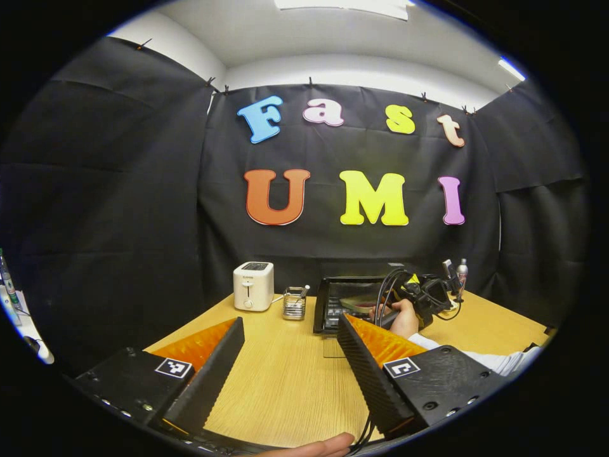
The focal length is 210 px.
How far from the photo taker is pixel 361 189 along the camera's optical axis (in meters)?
0.89

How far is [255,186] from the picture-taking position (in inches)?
35.38

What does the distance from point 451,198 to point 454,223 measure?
140 millimetres

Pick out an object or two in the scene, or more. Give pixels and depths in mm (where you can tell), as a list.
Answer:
- wooden table (283,387): 253 mm
- bottle (462,273): 628 mm
- white toaster (253,285): 588 mm
- black electric oven (333,298)
- small clear holder (294,303)

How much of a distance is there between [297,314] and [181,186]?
0.74 metres

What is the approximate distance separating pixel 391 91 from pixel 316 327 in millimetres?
1485

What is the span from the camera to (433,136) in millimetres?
879

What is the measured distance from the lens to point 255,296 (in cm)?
58.8

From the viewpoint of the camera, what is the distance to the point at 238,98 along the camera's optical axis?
0.90 metres

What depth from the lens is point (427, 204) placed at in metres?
0.85

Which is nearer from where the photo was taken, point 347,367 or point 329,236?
point 347,367

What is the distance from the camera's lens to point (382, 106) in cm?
92.1

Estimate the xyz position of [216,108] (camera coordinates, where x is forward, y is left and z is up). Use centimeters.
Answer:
(86.6, 47.4, 76.2)

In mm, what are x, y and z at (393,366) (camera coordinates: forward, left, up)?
(63, -41, -68)

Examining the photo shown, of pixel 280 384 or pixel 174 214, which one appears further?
pixel 174 214

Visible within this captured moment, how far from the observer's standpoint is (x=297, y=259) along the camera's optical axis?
33.95 inches

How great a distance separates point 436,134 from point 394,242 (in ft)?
2.56

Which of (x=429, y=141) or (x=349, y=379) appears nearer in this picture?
(x=349, y=379)
